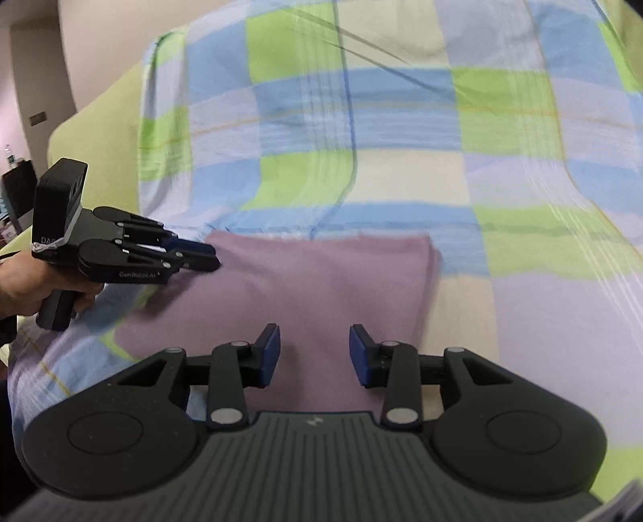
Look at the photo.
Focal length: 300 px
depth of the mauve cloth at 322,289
The mauve cloth at 322,289 is at a depth of 0.222 meters.

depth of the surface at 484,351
The surface at 484,351 is at a depth of 0.148 meters.

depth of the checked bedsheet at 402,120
The checked bedsheet at 402,120 is at a depth of 0.426 meters.

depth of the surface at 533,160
The surface at 533,160 is at a depth of 0.342 meters.

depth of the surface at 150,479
The surface at 150,479 is at a depth of 0.035 meters.

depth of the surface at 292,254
The surface at 292,254 is at a depth of 0.275 meters.

